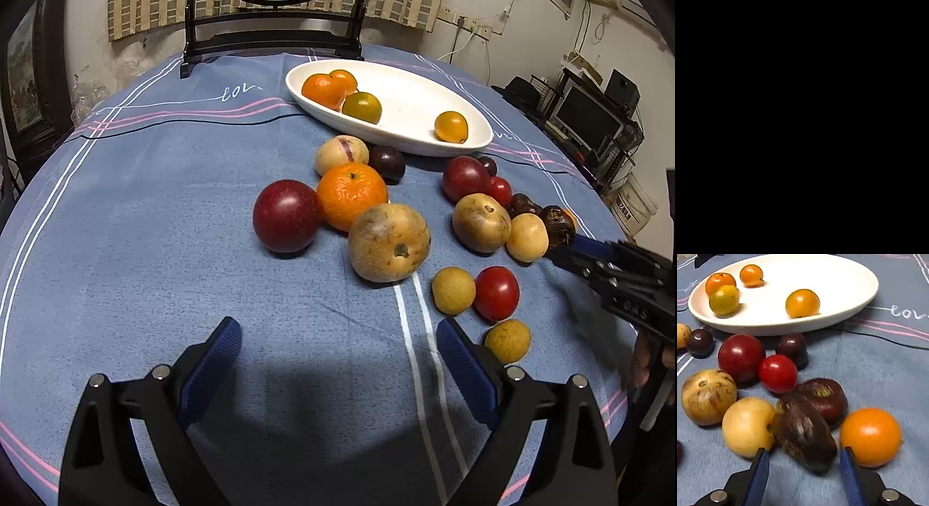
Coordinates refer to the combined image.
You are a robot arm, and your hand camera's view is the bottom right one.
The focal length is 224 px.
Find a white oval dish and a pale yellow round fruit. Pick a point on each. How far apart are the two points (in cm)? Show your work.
White oval dish: at (854, 305), depth ~ 20.5 cm
Pale yellow round fruit: at (748, 427), depth ~ 12.8 cm
Difference in the image plane ~ 13.7 cm
Depth difference = 20.5 - 12.8 = 7.7 cm
Total distance = sqrt(difference in the image plane**2 + depth difference**2) = sqrt(13.7**2 + 7.7**2) = 15.7 cm
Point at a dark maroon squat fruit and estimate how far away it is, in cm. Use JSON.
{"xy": [825, 398], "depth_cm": 15.1}
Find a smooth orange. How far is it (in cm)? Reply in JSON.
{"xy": [871, 435], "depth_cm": 11.9}
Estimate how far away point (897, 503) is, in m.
0.071
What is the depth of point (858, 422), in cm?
12.5
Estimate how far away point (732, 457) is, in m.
0.144
